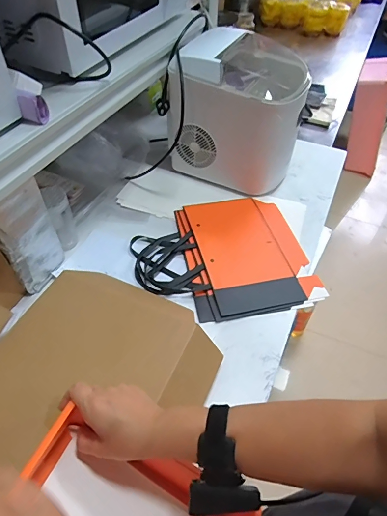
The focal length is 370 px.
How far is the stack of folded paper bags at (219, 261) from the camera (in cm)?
78.5
